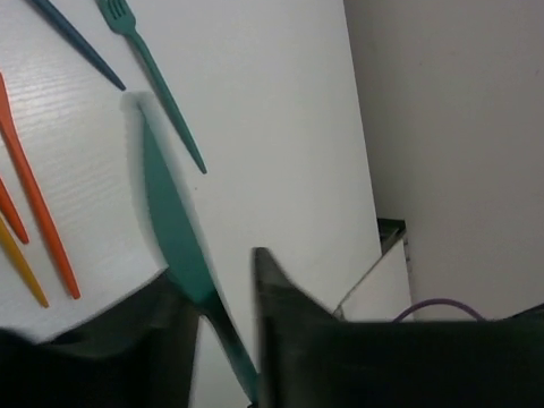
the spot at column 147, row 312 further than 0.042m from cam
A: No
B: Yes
B: Yes

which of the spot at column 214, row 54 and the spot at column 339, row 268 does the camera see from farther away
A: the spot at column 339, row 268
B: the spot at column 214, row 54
A: the spot at column 339, row 268

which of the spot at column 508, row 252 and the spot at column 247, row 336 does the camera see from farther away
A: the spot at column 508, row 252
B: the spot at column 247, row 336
A: the spot at column 508, row 252

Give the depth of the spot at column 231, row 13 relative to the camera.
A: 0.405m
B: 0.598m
A: 0.405m

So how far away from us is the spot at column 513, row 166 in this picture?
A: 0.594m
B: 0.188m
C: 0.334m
A: 0.594m

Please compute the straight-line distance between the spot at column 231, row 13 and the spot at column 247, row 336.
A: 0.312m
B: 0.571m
A: 0.312m

